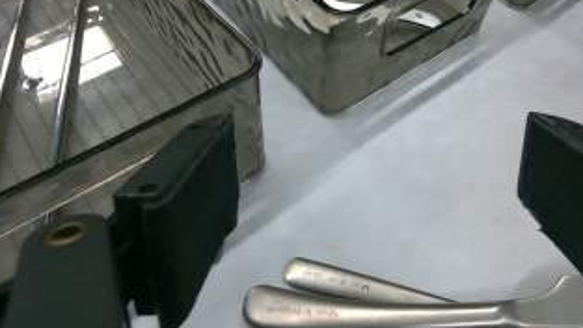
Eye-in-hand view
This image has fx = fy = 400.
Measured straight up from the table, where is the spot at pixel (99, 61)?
0.000 metres
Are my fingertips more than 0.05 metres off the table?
yes
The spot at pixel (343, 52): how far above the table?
0.051 metres
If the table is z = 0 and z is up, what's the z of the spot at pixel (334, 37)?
0.062 metres
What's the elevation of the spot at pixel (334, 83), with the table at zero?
0.029 metres
